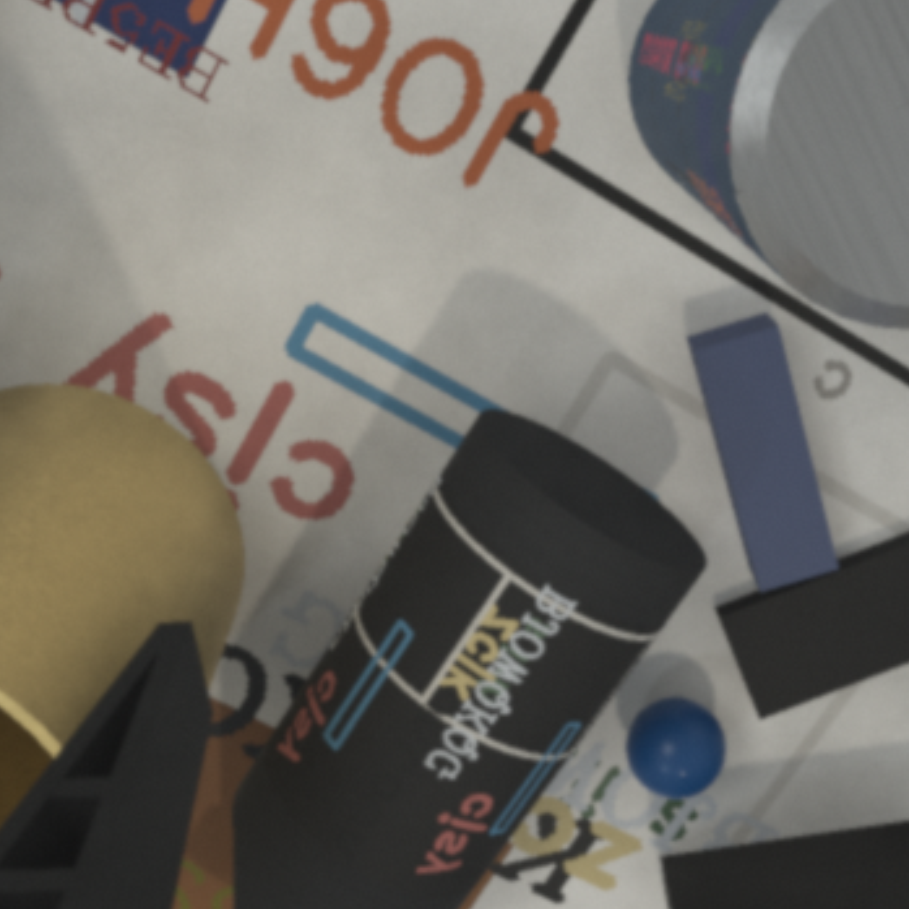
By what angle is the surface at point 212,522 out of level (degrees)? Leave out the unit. 90
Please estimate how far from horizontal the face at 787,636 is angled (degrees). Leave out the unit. 0
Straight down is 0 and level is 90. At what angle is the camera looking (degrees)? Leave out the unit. 18
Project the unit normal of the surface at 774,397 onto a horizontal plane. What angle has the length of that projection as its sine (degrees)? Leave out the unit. 0
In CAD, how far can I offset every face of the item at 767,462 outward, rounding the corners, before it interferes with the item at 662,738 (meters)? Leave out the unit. 0.03
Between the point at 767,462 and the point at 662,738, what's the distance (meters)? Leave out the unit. 0.07
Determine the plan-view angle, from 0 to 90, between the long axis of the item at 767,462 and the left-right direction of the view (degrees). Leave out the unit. 72
